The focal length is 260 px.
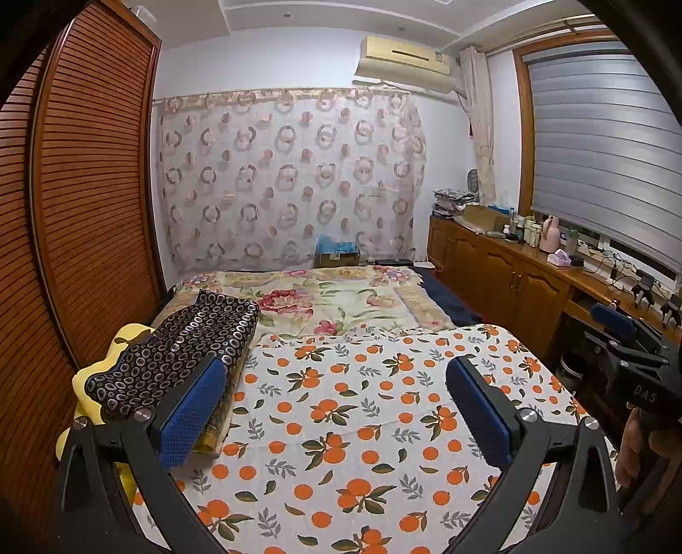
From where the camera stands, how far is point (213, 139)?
1664mm

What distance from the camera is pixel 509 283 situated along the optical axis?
4.372 feet

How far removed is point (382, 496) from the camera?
21.6 centimetres

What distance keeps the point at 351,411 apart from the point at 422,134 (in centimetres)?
224.3

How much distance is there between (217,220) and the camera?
1.92 m

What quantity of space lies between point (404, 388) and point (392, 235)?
1921 millimetres

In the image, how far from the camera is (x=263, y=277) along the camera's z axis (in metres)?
1.37

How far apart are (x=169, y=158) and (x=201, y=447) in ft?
7.22

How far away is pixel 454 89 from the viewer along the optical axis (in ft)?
5.48

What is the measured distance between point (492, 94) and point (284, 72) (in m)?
1.73

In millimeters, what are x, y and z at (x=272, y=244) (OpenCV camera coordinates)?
(-492, -333, 2063)

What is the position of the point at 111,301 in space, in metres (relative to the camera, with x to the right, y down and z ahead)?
(-0.827, 0.056, 0.723)

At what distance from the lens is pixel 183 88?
1426 millimetres

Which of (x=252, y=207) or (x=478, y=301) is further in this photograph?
(x=252, y=207)

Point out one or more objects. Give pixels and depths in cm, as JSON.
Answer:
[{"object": "sheet", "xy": [362, 409], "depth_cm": 33.6}, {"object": "folded dark cloth", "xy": [179, 354], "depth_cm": 31.7}, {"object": "flowery blanket", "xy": [341, 298], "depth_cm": 115.6}]

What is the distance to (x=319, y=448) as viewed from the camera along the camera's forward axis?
0.912 feet

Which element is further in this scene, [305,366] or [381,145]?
[381,145]
